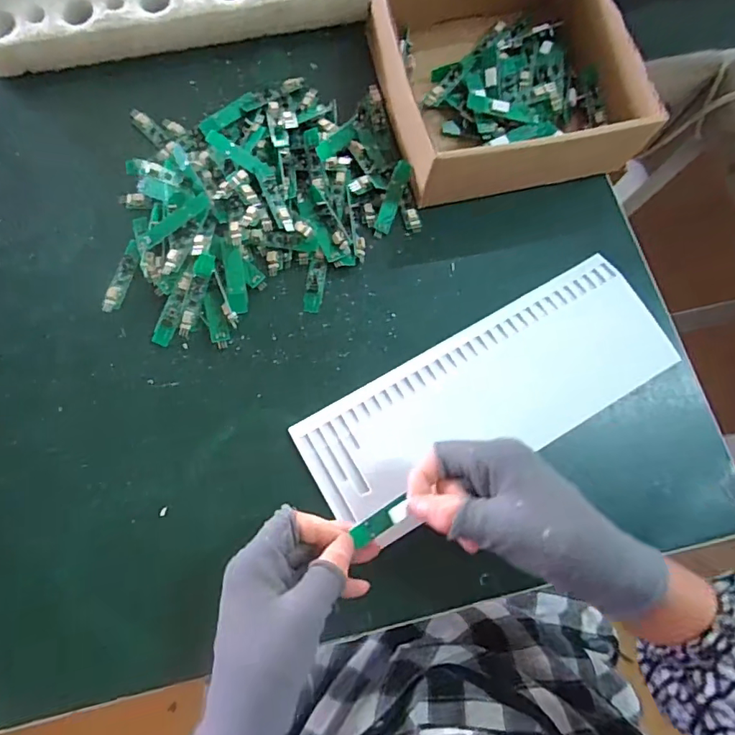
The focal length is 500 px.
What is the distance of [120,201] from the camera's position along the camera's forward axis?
1.361ft

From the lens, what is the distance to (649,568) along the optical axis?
0.291 m

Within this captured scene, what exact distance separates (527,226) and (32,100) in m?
0.474

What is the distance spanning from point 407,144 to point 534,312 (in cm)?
17.8

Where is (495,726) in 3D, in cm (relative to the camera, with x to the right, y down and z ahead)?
(8.9, 25.4, 37.0)

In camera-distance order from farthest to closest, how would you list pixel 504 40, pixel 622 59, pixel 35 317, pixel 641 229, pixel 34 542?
pixel 641 229
pixel 504 40
pixel 622 59
pixel 35 317
pixel 34 542

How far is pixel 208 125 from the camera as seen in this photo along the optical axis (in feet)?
1.425

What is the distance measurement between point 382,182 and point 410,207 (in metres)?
0.033

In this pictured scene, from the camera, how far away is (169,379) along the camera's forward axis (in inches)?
15.23

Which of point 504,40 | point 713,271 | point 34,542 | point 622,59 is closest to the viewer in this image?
point 34,542

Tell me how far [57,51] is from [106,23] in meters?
0.051

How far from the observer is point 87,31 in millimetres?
422

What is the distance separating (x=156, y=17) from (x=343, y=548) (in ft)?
1.588

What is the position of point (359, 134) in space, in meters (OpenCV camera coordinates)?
(-0.008, -0.211, 0.444)

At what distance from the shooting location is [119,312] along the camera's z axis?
39.3 cm

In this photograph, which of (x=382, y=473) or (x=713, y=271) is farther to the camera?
(x=713, y=271)

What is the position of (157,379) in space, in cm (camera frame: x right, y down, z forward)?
(-16.7, 1.0, 38.5)

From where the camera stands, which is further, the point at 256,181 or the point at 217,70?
the point at 217,70

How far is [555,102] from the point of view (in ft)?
1.470

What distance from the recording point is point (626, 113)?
0.439 m

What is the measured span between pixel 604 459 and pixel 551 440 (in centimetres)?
4.5

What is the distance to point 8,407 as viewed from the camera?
36.7 cm
